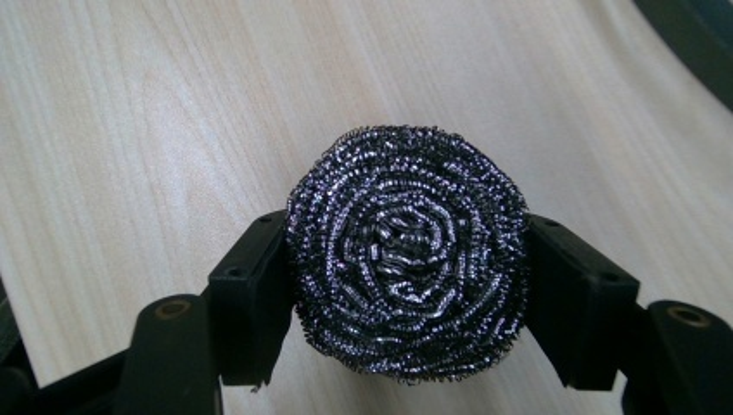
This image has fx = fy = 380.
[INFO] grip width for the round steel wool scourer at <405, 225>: 5 cm.
